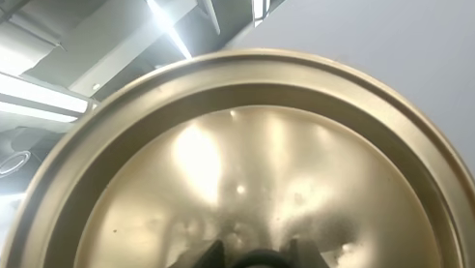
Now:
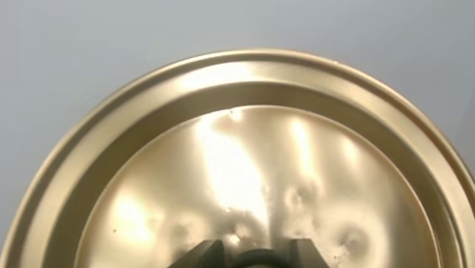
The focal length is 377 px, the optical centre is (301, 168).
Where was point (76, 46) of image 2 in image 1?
hidden
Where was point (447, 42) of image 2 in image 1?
out of view
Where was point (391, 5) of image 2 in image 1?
[452, 105]
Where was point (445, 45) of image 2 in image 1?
out of view
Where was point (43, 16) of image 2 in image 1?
hidden
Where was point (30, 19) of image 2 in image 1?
hidden
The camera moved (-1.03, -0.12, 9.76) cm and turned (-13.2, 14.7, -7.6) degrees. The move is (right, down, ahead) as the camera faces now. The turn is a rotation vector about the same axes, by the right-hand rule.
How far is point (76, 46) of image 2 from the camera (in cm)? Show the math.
Same point in image 1: hidden, so can't triangulate
Estimated depth ≈ 33.9 cm
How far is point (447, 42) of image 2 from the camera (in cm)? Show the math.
Same point in image 1: out of view, so can't triangulate
Estimated depth ≈ 46.5 cm
